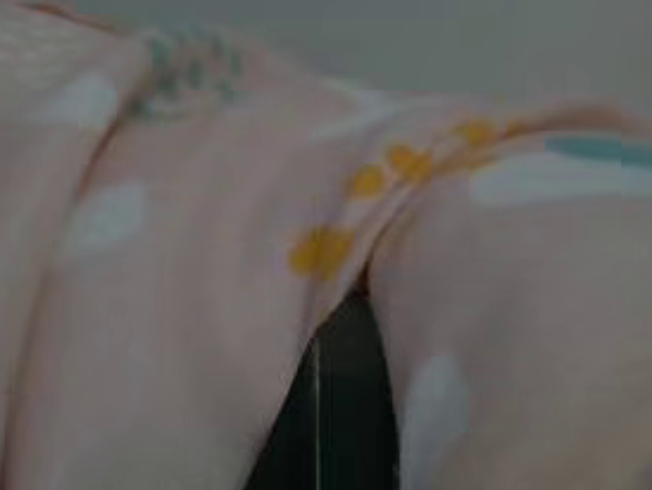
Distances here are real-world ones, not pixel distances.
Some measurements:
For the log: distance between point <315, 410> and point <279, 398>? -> Approx. 1.4cm.
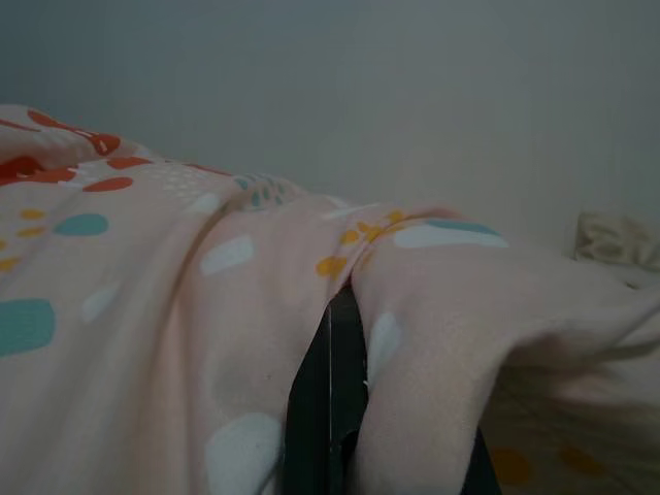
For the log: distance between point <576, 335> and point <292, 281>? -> Approx. 6.5cm.
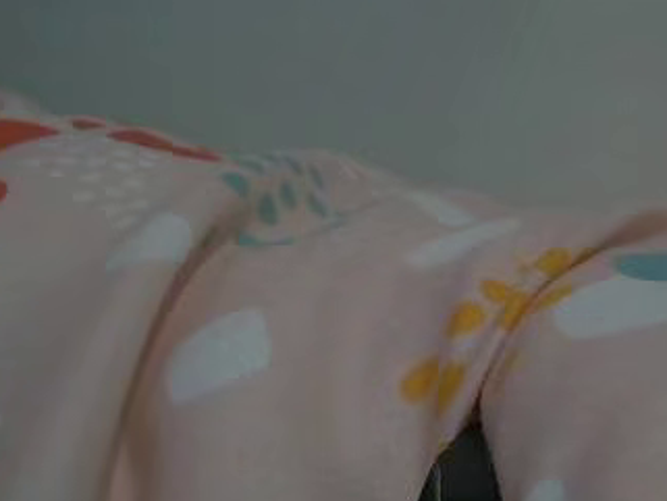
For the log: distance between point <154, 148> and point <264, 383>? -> Approx. 8.9cm.
